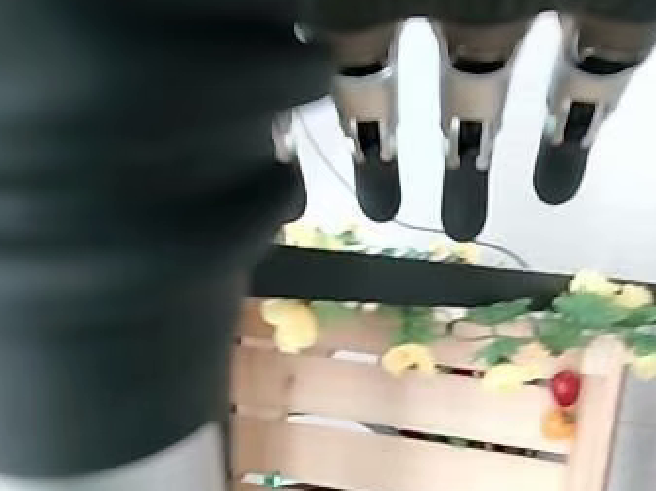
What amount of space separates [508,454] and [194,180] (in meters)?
0.56

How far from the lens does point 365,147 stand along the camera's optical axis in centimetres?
17.4

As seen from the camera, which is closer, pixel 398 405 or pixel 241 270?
pixel 241 270

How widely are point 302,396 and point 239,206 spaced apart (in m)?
0.57

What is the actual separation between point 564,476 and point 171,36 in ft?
1.86

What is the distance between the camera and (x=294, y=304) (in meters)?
0.35

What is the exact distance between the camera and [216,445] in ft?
0.25

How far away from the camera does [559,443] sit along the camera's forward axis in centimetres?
53.6

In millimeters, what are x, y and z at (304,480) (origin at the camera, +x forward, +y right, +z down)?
(602, -26, 238)

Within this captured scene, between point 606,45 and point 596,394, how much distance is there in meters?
0.40

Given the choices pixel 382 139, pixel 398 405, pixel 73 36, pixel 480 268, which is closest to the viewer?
pixel 73 36

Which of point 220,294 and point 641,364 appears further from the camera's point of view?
point 641,364

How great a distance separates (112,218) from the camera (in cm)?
5.9

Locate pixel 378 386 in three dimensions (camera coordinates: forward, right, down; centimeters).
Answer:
(58.9, 4.9, 13.8)

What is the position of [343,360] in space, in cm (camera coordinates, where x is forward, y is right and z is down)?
(60.1, 1.5, 11.4)

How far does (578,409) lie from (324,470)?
0.26m

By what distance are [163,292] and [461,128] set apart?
0.12m

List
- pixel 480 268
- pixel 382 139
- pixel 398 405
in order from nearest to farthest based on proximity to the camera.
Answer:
pixel 382 139 → pixel 480 268 → pixel 398 405

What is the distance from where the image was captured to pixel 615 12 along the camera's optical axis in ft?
0.30

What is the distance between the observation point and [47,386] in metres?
0.06

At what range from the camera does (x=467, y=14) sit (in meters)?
0.09

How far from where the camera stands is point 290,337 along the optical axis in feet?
1.15

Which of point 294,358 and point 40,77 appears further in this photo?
point 294,358
